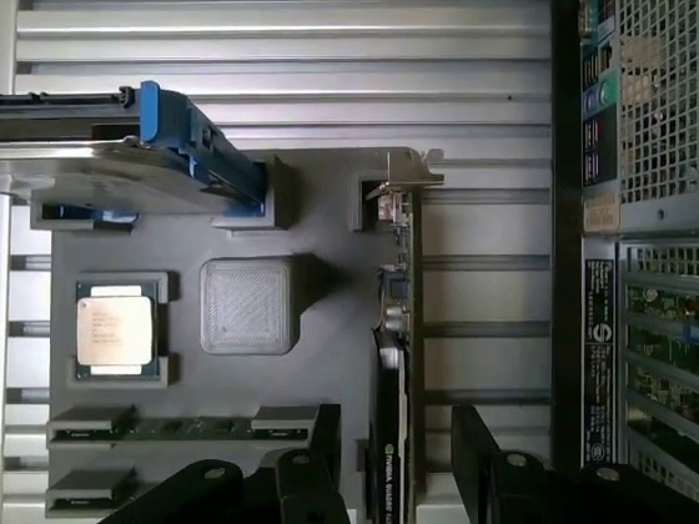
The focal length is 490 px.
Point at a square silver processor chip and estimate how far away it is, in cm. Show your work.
Pixel: (114, 325)
Opposite edges: (78, 335), (153, 333)
Size in the image = √((153 − 78)² + (335 − 333)²) = 75 px
True size ≈ 4.1 cm
Distance from the camera = focal length × true size / size in the image = 490 × 4.1 / 75 = 26.8 cm
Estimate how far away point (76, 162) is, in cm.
14.8
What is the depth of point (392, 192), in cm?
20.4
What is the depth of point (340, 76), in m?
0.30
